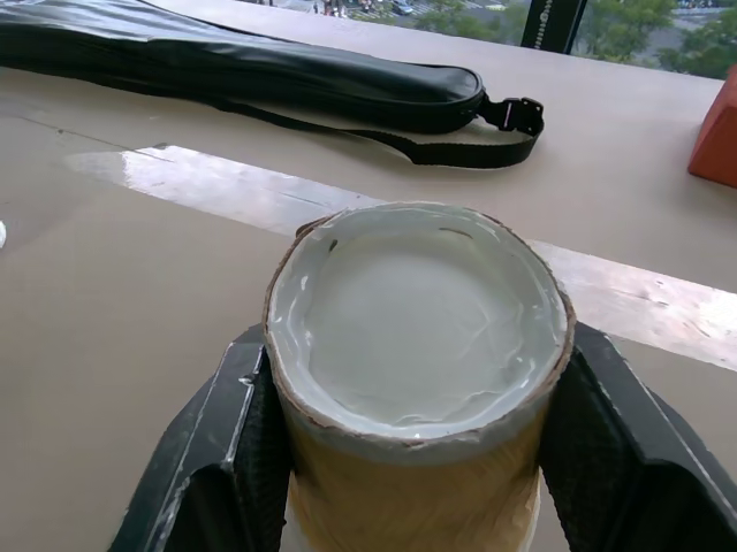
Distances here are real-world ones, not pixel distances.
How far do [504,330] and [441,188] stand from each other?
0.232 meters

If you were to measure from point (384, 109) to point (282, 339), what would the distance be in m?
0.302

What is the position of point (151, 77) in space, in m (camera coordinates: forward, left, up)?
(0.373, 0.178, 0.167)

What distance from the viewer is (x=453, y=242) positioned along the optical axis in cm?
8.8

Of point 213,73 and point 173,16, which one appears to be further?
point 173,16

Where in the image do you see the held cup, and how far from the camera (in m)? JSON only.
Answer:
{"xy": [420, 334], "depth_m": 0.077}

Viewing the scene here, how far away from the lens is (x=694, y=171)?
315mm

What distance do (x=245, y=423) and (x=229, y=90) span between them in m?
0.359

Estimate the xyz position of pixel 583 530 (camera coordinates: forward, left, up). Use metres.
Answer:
(0.069, -0.034, -0.039)

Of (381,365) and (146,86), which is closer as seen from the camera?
(381,365)

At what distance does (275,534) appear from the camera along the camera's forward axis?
0.070 m

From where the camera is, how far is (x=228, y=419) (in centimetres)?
6.3

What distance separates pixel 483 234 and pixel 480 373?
2.7 centimetres

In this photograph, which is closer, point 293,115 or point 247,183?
point 247,183

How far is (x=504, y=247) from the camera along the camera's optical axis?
83 mm

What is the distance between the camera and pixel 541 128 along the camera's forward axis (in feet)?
1.086

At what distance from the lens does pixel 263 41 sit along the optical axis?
376 millimetres

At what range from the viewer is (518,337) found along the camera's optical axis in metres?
0.074
